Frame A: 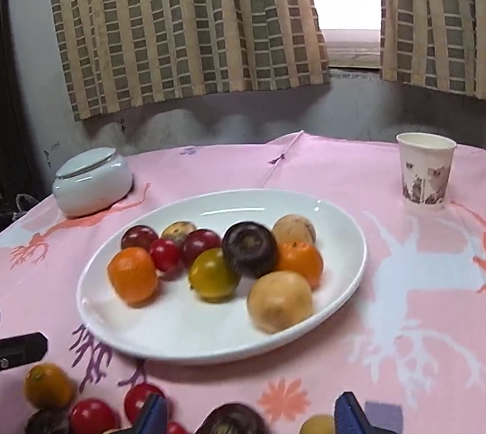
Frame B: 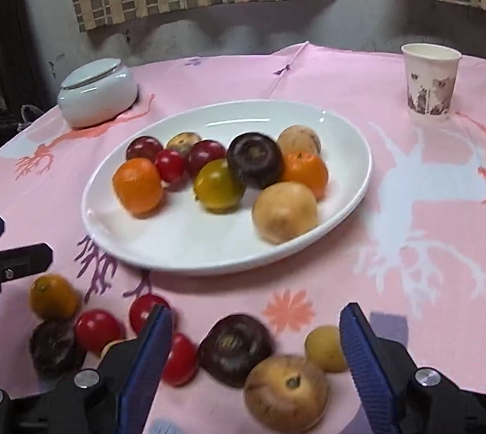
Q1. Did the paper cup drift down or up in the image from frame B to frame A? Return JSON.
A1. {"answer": "down"}

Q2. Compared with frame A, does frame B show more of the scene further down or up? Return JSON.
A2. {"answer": "down"}

